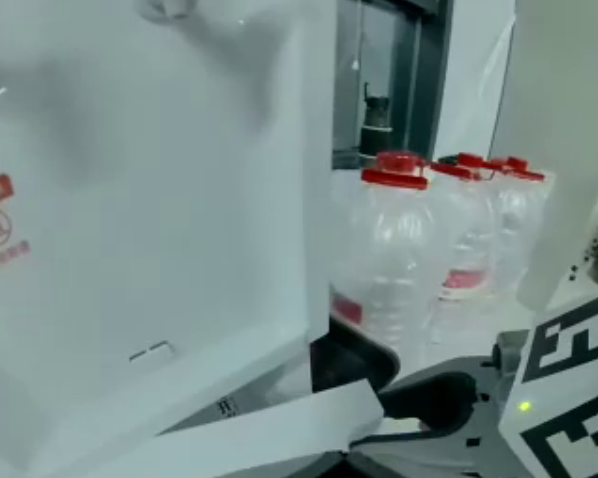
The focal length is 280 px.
How much farther into the scene does the spot at (356, 413) lie than the spot at (202, 64) in centimeters?
2.8
In terms of distance to the camera, which is greater: the spot at (298, 251) or the spot at (568, 106)?
spot at (568, 106)
Depth-wise, which is further back, the spot at (358, 290) or the spot at (254, 268)?
spot at (358, 290)
From the camera's point of view, is the spot at (301, 407) more than 10 centimeters away? Answer yes or no.
Yes
dist the spot at (301, 407) to the spot at (202, 64) in centimeters?
23.1
I want to know how far the spot at (358, 290) is from the spot at (568, 106). (in centimeters)
93.3
